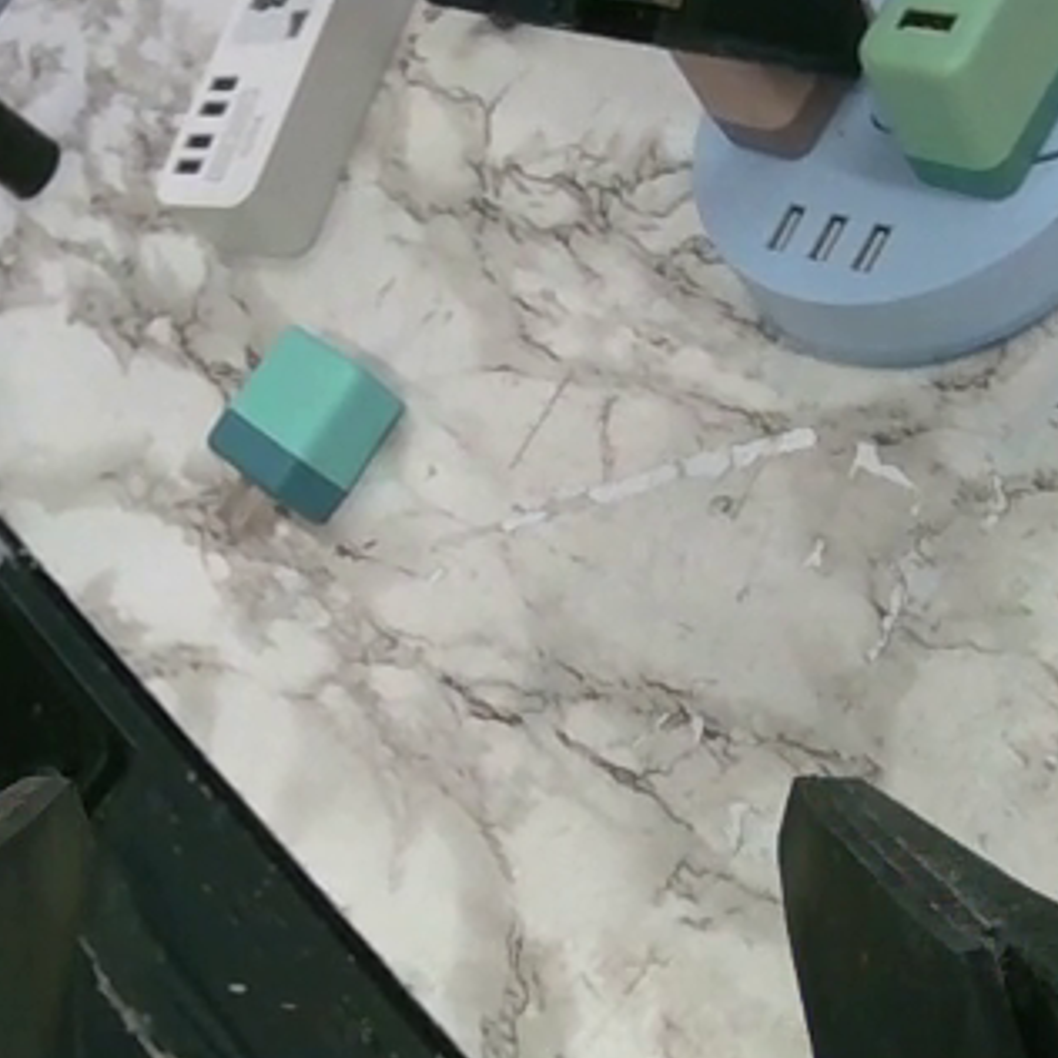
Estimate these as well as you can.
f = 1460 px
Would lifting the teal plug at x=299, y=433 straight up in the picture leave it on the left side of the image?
Yes.
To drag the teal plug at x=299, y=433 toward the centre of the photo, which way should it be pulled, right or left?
Right.
